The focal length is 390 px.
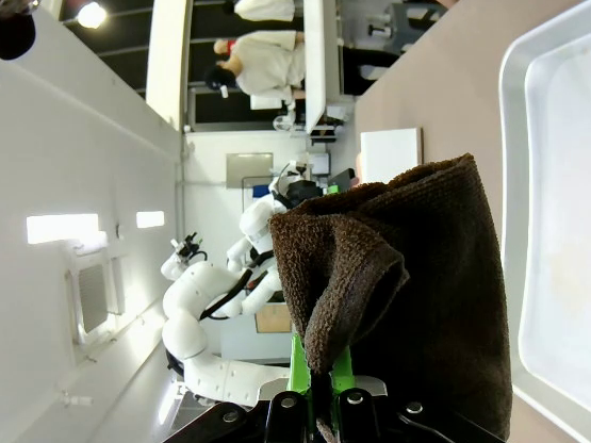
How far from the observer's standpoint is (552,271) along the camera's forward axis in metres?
0.319

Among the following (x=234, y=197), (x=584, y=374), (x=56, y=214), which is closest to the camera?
(x=584, y=374)

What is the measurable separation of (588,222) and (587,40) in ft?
0.530

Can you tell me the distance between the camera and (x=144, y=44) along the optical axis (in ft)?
17.583

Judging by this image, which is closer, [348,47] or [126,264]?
[348,47]

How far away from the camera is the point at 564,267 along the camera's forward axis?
0.300 m

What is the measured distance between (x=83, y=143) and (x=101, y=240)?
880 millimetres

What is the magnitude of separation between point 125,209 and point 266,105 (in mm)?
2618

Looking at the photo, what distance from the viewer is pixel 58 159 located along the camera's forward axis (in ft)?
8.157

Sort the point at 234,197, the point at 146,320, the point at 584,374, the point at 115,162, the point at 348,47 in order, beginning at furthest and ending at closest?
the point at 234,197 > the point at 146,320 > the point at 115,162 > the point at 348,47 > the point at 584,374

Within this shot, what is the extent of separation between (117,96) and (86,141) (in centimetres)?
87.9

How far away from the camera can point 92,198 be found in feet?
10.021

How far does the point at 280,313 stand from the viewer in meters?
3.268

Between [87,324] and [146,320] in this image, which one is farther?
[146,320]

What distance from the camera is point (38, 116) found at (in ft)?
7.204

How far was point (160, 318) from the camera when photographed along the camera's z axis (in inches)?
180.50

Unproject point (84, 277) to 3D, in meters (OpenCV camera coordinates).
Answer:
(-1.711, 0.433, 2.815)

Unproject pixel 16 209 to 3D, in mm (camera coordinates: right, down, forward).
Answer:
(-1721, -99, 1965)

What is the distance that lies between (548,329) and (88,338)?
10.477 ft

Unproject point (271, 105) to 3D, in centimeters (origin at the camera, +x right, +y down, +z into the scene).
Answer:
(-35.6, -166.0, 542.5)

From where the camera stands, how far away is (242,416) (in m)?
0.091

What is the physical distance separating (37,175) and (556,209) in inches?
109.07

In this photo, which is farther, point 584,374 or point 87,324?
point 87,324
